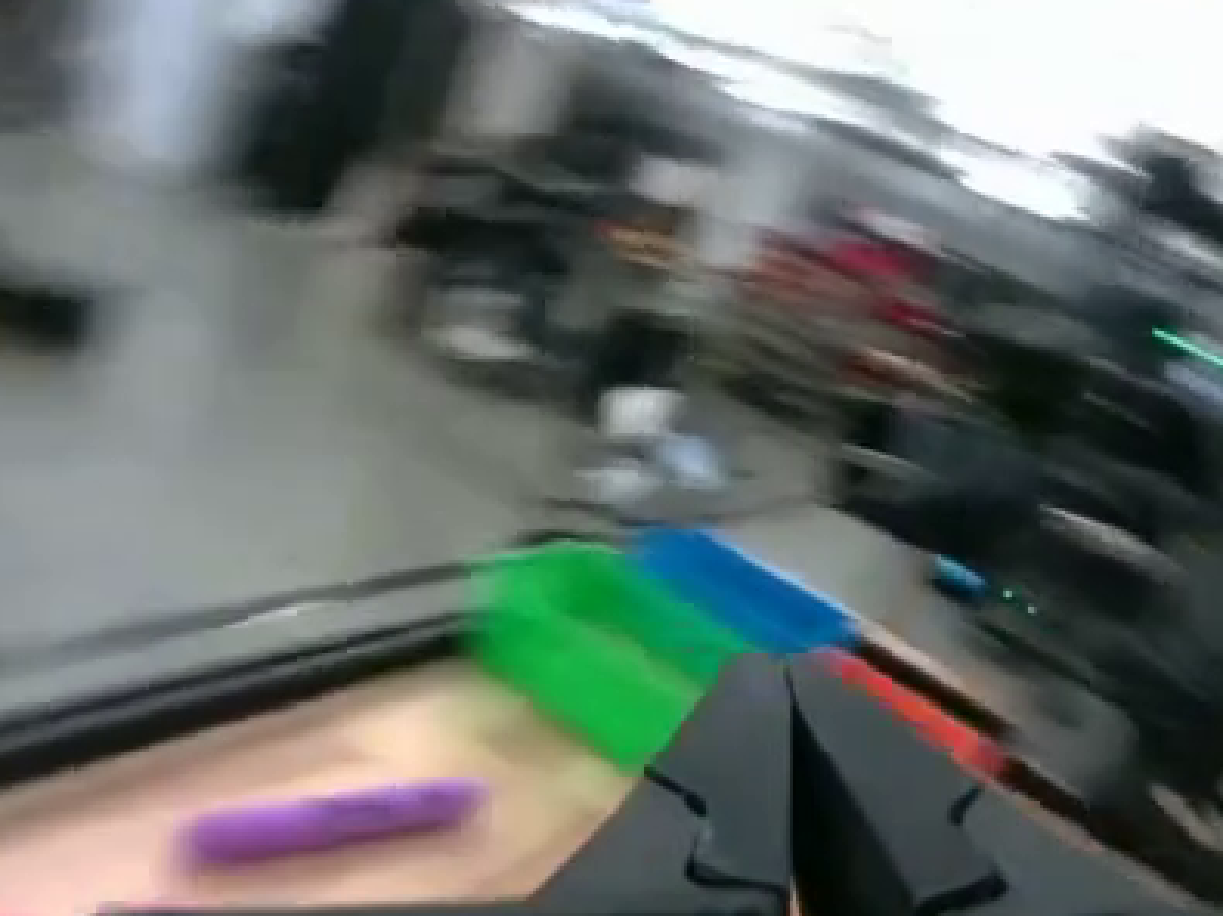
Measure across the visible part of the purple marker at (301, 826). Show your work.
True size: about 9.9 cm
Edges: (183, 844), (480, 800)
Apparent size = sqrt((480 - 183)^2 + (844 - 800)^2) = 300 px
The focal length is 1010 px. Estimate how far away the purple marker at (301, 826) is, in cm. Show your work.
Depth = focal length * true size / apparent size = 1010 * 9.9 / 300 = 33.3 cm
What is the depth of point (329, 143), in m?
3.208
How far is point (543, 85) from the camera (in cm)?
307.6
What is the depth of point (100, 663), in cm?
35.4
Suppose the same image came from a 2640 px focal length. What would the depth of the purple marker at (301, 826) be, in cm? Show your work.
Depth = focal length * true size / apparent size = 2640 * 9.9 / 300 = 87.1 cm
